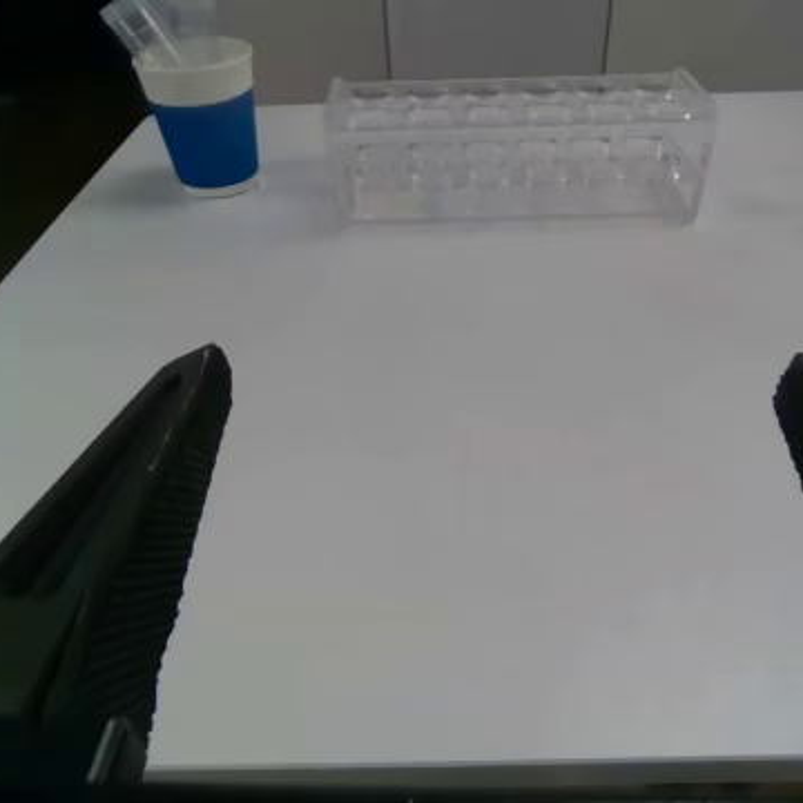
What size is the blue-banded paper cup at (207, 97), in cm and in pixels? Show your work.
Physical size ≈ 10.5 cm
Endpoints: (187, 42), (243, 191)
Apparent size = √((243 - 187)² + (191 - 42)²) = 159 px
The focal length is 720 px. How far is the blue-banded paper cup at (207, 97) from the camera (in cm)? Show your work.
Distance = focal length · physical size / apparent size = 720 · 10.5 / 159 = 47.5 cm
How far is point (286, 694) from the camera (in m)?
0.23
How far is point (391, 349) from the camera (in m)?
0.37
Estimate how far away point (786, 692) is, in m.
0.23
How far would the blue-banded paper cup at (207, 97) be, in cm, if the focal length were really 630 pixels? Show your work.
Distance = focal length · physical size / apparent size = 630 · 10.5 / 159 = 41.6 cm
